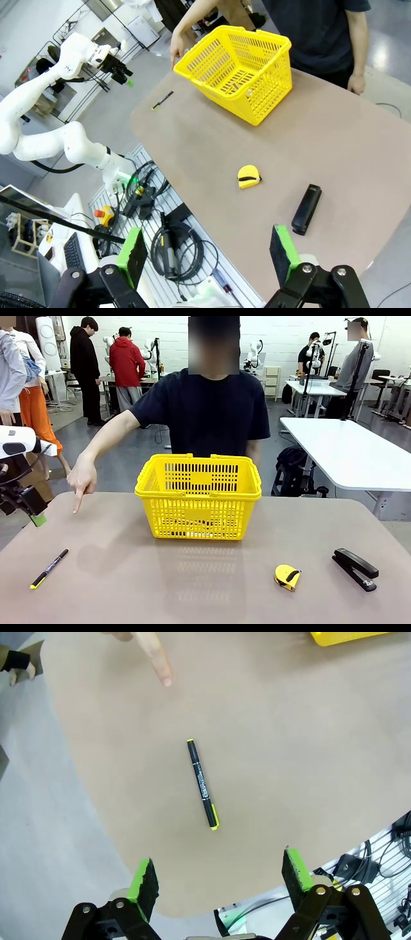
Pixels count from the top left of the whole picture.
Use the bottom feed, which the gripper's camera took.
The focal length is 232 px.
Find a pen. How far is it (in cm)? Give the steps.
Location: (203, 784)
Edge pixels: (190, 739), (215, 829)
Apparent size = sqrt((215 - 190)**2 + (829 - 739)**2) = 93 px
Actual size ~ 13.3 cm
Depth = focal length * actual size / apparent size = 232 * 13.3 / 93 = 33.2 cm
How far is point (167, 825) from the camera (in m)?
0.346
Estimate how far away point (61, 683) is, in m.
0.317
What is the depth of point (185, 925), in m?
1.357
